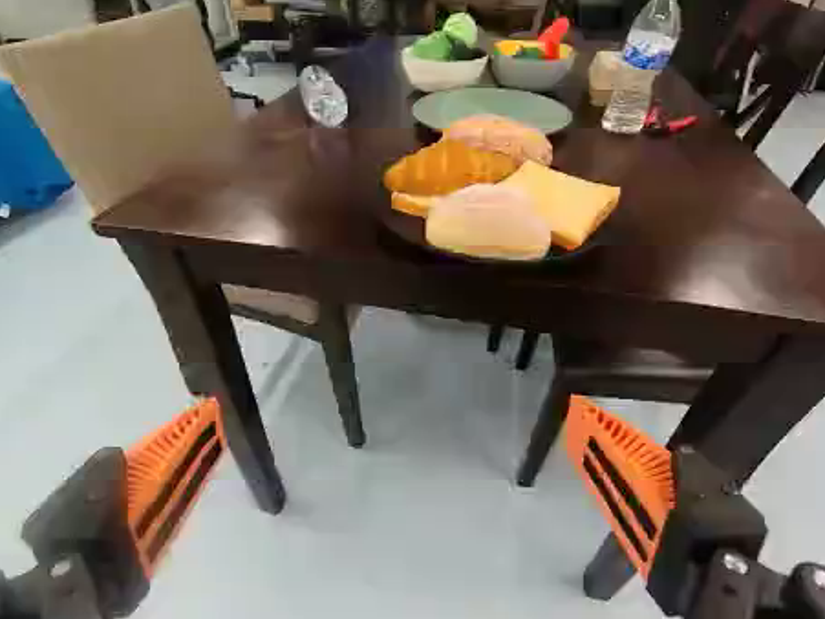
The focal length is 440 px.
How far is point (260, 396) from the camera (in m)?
1.15
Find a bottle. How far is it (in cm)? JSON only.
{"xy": [655, 33], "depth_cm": 59.4}
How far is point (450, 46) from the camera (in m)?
0.76
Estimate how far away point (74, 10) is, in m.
3.87
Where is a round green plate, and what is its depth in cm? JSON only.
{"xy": [447, 107], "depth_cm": 74.4}
